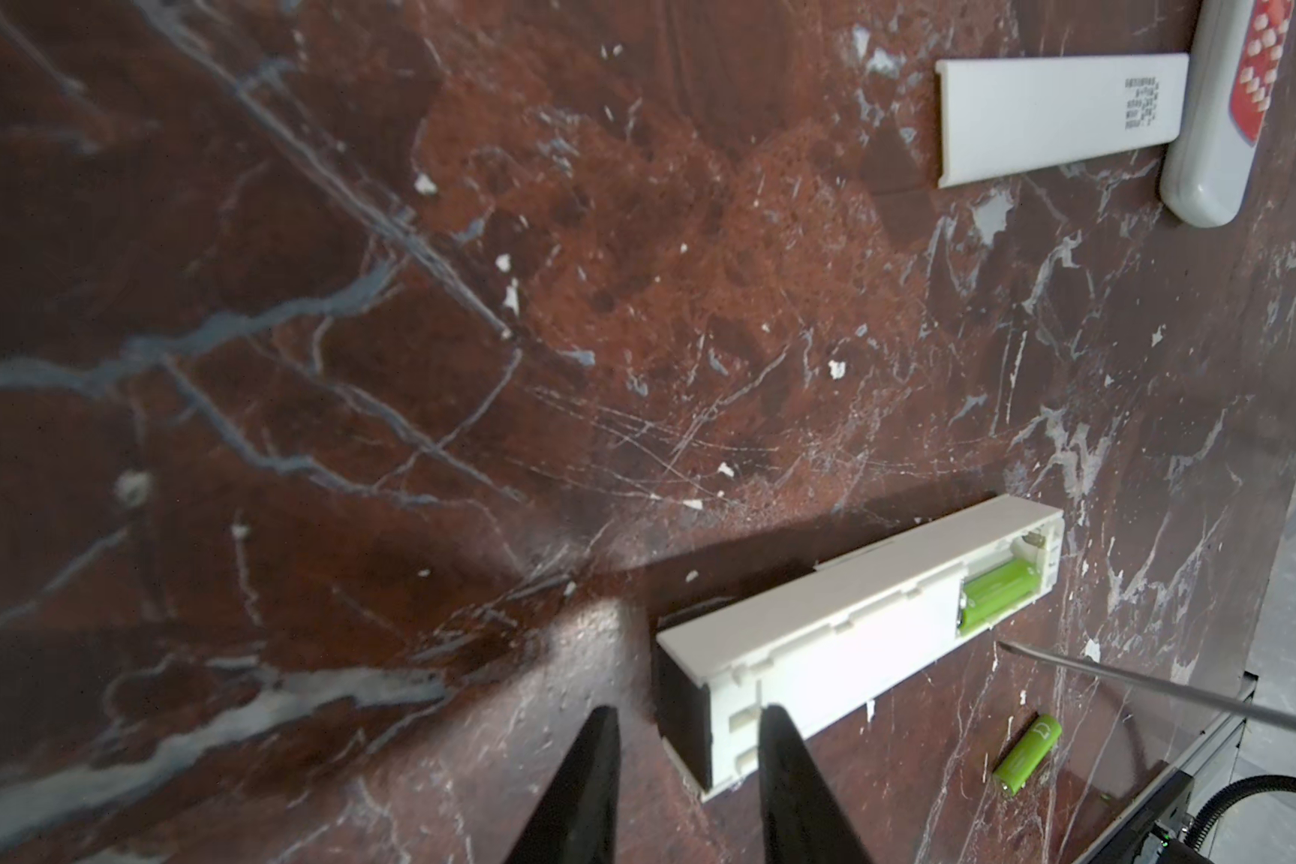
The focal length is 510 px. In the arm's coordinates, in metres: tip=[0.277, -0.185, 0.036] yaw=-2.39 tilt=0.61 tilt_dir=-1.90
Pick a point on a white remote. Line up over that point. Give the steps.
White remote: pixel (830, 631)
Spot straight below the gripper: (620, 660)
Offset right in the picture ~ 0.044 m
Offset up in the picture ~ 0.005 m
Picture right, in the arm's axes = (cos(yaw), sin(yaw)) = (cos(-2.39), sin(-2.39)) = (-0.731, -0.683)
Picture up, in the arm's axes = (-sin(yaw), cos(yaw)) = (0.683, -0.731)
Move = offset right * picture right + offset up * picture up = 0.044 * (-0.731, -0.683) + 0.005 * (0.683, -0.731) = (-0.029, -0.034) m
Goal = tip + move = (0.277, -0.185) + (-0.029, -0.034) = (0.248, -0.219) m
Length of the move = sqrt((-0.029)**2 + (-0.034)**2) = 0.045 m
Lined up before moving (within 0.02 m)? 0.045 >= 0.02, so no
